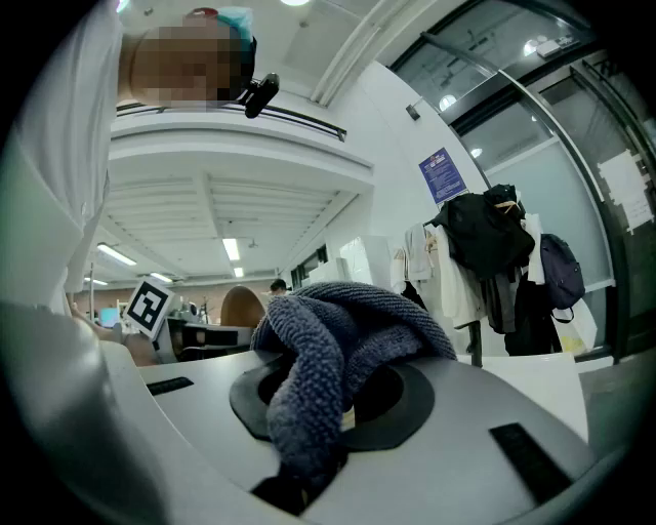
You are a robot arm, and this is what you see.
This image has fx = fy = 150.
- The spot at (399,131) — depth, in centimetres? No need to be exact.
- About 136 centimetres.
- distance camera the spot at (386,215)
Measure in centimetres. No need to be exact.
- Close to 164 centimetres.
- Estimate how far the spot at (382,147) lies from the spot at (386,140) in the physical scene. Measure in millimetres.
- Best guess: 90 millimetres.
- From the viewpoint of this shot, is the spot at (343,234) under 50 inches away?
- no
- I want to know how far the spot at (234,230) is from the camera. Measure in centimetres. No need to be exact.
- Somewhere near 253 centimetres.
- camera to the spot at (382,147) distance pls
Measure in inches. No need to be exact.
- That's 63 inches.
